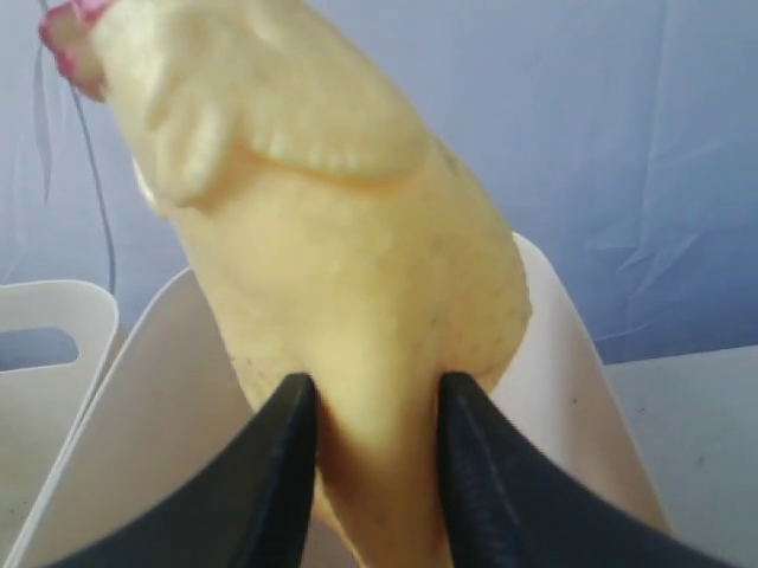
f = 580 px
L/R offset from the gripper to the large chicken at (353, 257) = left 0.4 centimeters
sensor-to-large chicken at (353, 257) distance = 9.8 centimeters
